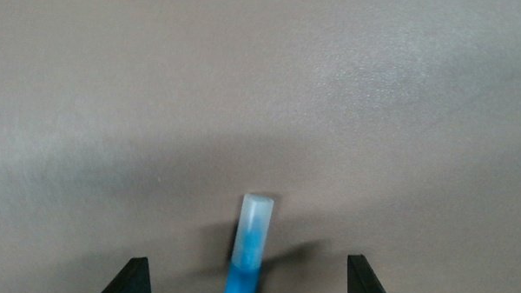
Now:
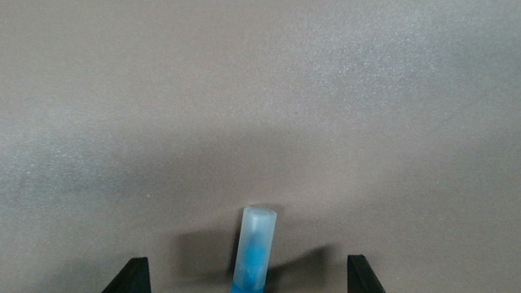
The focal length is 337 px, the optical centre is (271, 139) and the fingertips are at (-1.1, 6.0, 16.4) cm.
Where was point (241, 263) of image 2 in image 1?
[239, 245]
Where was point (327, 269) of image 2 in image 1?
[323, 259]
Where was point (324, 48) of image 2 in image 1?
[323, 52]
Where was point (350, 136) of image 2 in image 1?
[344, 133]
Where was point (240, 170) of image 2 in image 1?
[243, 161]
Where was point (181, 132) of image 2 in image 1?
[190, 123]
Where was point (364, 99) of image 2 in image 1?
[358, 100]
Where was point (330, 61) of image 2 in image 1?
[328, 65]
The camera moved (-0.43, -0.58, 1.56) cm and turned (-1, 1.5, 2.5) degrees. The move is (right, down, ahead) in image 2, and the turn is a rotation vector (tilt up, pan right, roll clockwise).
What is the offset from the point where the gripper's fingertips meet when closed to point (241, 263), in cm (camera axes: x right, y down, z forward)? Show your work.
In image 1: (239, 245)
Lens distortion: small
With the camera's turn undone = (239, 245) rotated by (1, -1.5, -2.5) degrees = (235, 240)
Parallax in y = 240 - 263 = -23 px
Pixels from centre = 240 - 139 = 101 px
Depth = (focal length * move down - pixels from centre * move ahead) / parallax = (337 * (-0.58) - 101 * 1.56) / (-23) = (-195.46 - 157.56) / (-23) = -353.02 / (-23) = 15.3 cm
Right of the camera = (x - centre x) * depth / focal length = (241 - 271) * 15.3 / 337 = -1.4 cm
Down from the camera = (y - centre y) * depth / focal length = (263 - 139) * 15.3 / 337 = 5.6 cm
From the fingertips = (right, down, depth) - fingertips = (-1.4, 5.6, 15.3) - (-1.1, 6.0, 16.4) = (-0.3, -0.4, -1.1) cm
Between the fingers? yes
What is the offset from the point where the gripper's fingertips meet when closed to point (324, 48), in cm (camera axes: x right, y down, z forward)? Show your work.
In image 1: (323, 52)
Lens distortion: small, but the parallax is too slight for a reliable depth
Estimated depth: about 16.0 cm
Right of the camera = (x - centre x) * depth / focal length = (324 - 271) * 16.0 / 337 = 2.5 cm
Down from the camera = (y - centre y) * depth / focal length = (48 - 139) * 16.0 / 337 = -4.3 cm
From the fingertips = (right, down, depth) - fingertips = (2.5, -4.3, 16.0) - (-1.1, 6.0, 16.4) = (3.6, -10.3, -0.4) cm
Between the fingers? no
